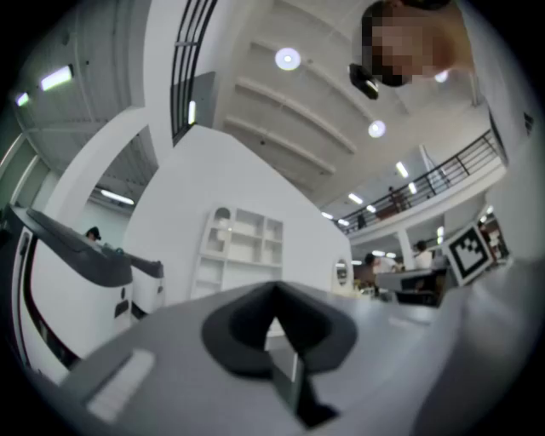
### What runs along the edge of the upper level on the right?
A dark metal railing runs along the edge of the upper level.

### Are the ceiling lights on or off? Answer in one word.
On

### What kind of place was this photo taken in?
It looks like a large indoor hall with a high white ceiling, bright lights and an upper balcony.

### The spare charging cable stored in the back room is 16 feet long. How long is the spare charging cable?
The spare charging cable is 16 feet long.

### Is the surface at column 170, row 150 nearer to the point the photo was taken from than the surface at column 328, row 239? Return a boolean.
True

